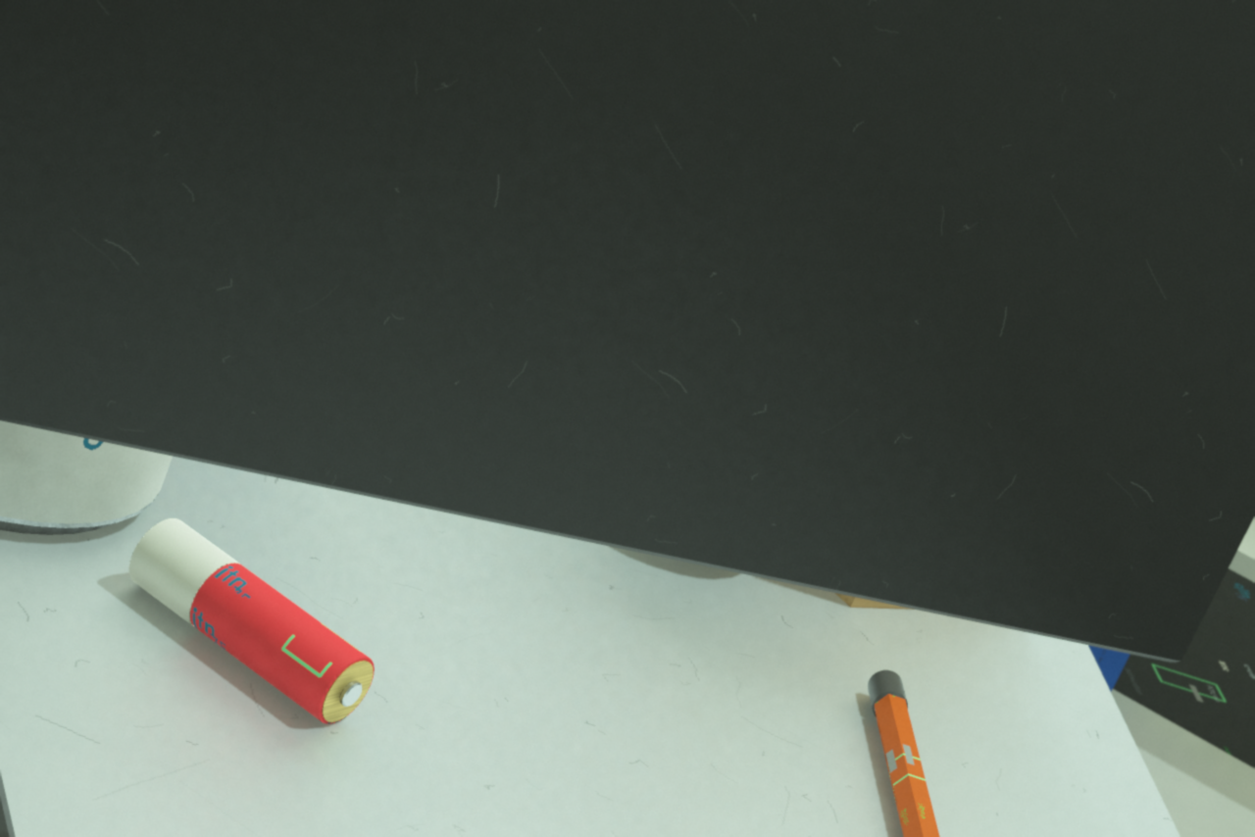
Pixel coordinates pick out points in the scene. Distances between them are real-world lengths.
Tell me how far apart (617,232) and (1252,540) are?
189.0 cm

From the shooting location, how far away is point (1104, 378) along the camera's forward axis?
1.547 ft

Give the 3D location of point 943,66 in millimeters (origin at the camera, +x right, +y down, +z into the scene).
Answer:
(45, -51, 437)

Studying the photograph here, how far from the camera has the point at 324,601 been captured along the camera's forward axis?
591mm

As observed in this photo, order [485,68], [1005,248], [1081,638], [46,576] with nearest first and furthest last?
1. [485,68]
2. [1005,248]
3. [1081,638]
4. [46,576]

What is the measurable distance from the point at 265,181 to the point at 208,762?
0.465 feet

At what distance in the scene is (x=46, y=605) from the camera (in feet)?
1.80

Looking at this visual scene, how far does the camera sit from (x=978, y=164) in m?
0.45

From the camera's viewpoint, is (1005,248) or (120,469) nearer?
(1005,248)

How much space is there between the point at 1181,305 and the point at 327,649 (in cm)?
16.8

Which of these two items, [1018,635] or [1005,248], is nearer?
[1005,248]

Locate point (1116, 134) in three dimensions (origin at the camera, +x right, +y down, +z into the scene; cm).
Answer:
(7.3, -4.2, 45.1)

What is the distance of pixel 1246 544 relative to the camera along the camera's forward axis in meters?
2.25

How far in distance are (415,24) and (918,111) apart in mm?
77

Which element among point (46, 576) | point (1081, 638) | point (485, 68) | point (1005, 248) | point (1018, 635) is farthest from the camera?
point (1018, 635)

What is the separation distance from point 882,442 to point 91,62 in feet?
0.45

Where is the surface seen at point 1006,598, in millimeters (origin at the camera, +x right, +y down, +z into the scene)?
(61, 29, 486)

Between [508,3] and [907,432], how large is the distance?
9.9cm

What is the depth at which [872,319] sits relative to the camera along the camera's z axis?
1.487 ft

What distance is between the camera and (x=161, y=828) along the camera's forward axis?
495mm

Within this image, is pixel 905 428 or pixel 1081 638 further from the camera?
pixel 1081 638

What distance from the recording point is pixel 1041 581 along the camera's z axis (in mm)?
486

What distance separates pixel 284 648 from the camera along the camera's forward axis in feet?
1.79
